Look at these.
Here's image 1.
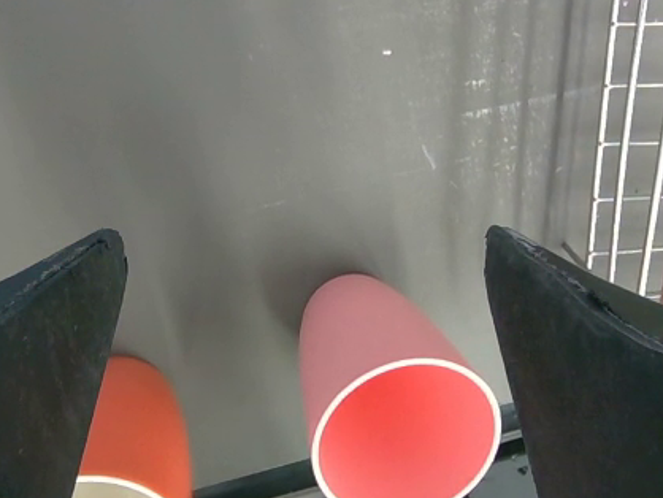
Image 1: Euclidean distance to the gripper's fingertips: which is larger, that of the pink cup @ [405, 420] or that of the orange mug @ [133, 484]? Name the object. The pink cup.
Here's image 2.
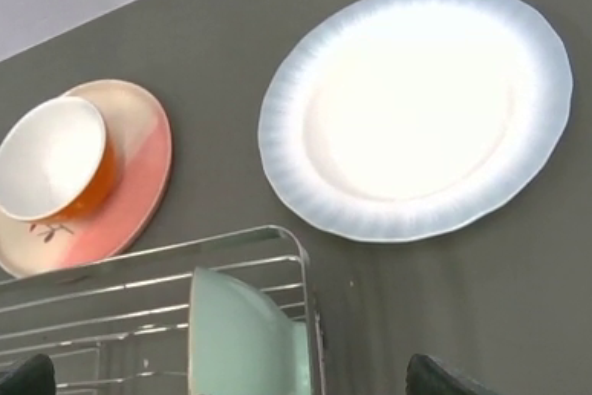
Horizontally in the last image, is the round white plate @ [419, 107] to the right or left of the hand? Right.
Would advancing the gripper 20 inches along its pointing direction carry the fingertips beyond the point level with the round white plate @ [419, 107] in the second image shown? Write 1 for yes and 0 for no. 1
